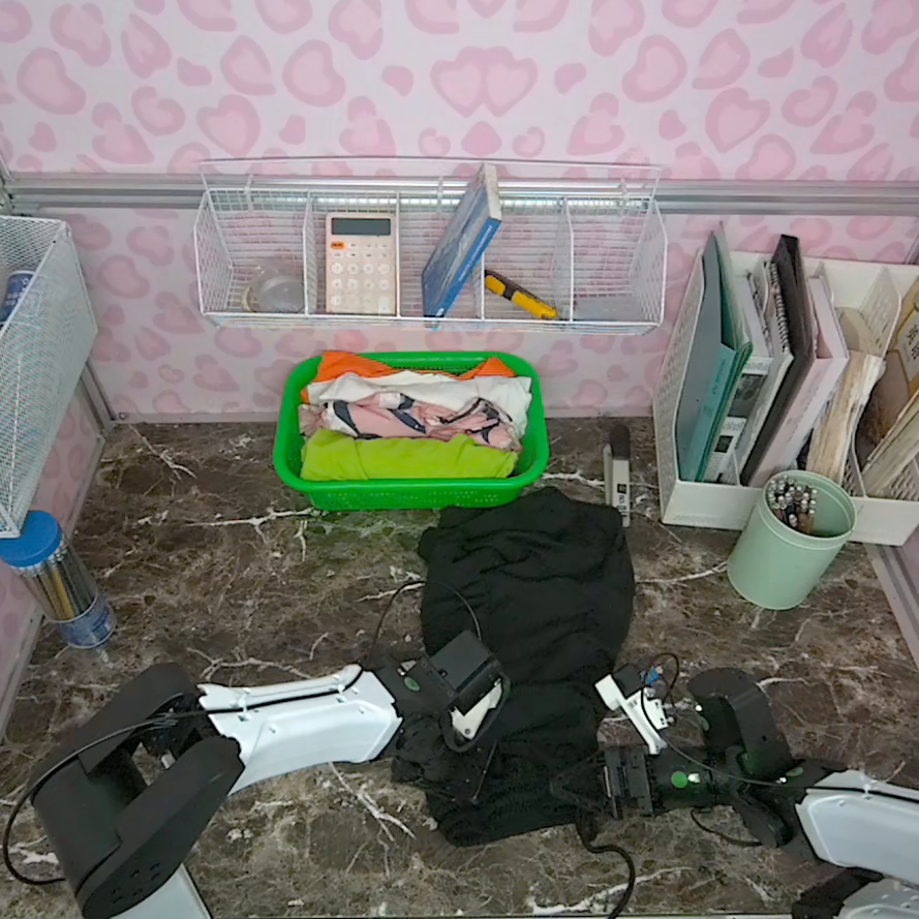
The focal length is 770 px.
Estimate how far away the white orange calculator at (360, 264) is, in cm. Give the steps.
Endpoints: (360, 212), (360, 315)
Real span ~ 12.8 cm
Span in pixels = 315 - 212 = 103 px
Distance from the camera = focal length * real span / span in pixels = 770 * 12.8 / 103 = 95.7 cm
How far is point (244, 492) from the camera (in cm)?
114.6
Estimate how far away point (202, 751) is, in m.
0.462
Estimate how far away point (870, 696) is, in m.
0.932
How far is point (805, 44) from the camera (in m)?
0.860
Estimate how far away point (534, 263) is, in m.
1.059
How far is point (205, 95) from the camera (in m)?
0.901
